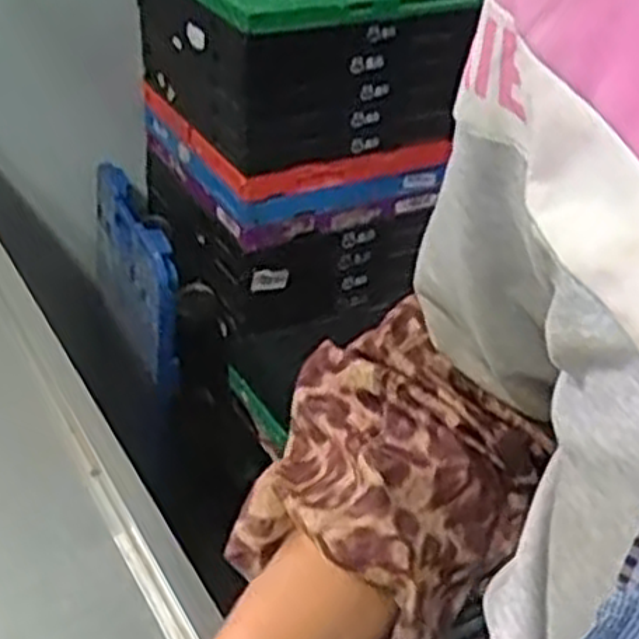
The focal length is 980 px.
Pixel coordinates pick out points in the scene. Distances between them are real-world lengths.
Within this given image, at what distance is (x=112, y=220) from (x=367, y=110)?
0.42 metres

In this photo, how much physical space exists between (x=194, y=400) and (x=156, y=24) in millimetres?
554

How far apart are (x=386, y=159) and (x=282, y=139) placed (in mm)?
176

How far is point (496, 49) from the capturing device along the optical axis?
29.2cm

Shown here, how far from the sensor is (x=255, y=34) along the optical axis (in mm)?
1242

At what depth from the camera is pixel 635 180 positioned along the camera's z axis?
24.5 cm

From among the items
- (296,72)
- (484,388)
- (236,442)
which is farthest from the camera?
(236,442)

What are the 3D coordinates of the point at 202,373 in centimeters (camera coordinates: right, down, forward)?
(-18.0, 8.3, 150.4)

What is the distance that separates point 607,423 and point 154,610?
40.1 cm

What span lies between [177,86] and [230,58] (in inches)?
4.97

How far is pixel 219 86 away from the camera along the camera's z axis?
136.8cm

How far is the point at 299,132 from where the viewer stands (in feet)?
4.46

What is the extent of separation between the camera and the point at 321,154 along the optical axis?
141.3cm

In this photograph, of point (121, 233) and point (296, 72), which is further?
point (121, 233)

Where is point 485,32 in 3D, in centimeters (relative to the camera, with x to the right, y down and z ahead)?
(4.9, -8.4, 29.3)

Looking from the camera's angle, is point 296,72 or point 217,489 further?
point 217,489

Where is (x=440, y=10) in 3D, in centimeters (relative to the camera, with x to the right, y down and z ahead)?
(16.8, -42.7, 137.7)

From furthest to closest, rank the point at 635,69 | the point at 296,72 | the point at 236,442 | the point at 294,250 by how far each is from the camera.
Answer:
the point at 236,442
the point at 294,250
the point at 296,72
the point at 635,69

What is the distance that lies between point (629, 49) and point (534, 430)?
0.21 m

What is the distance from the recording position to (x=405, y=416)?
0.42 meters

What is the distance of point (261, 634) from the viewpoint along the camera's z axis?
14.93 inches

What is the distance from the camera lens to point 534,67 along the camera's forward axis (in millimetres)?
269
